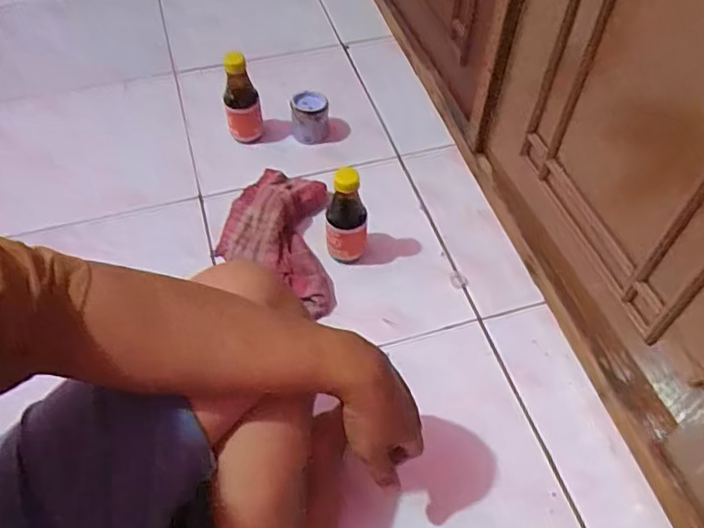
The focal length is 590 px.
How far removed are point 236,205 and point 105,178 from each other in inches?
11.37

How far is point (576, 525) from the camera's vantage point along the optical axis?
0.59 metres

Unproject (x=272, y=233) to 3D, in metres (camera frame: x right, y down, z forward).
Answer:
(-0.108, -0.041, 0.791)

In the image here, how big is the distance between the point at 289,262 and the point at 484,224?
0.898 feet

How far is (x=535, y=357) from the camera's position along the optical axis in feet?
2.32

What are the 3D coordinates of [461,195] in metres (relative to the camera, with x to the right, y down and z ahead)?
(0.157, -0.098, 0.844)

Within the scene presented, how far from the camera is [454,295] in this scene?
2.467 feet

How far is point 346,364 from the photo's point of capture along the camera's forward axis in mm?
457

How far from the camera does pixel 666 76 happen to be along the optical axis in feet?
2.14

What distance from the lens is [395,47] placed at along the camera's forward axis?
1257 mm

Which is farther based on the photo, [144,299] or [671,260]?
[671,260]

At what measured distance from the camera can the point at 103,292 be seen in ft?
1.41

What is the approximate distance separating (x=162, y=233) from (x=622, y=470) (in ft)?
2.35

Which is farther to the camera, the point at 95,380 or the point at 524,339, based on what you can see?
the point at 524,339

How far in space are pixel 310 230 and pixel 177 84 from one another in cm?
48.6

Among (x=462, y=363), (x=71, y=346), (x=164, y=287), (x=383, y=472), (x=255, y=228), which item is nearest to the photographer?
(x=71, y=346)

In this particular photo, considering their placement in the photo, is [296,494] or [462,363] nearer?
[296,494]

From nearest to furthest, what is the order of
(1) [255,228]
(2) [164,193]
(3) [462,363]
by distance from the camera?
(3) [462,363] < (1) [255,228] < (2) [164,193]

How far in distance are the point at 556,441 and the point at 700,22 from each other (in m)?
0.47

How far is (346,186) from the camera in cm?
69.7

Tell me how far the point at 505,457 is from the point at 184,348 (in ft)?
1.25

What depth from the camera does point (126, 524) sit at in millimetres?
443

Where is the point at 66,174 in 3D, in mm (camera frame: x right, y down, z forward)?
(-490, -154, 1006)
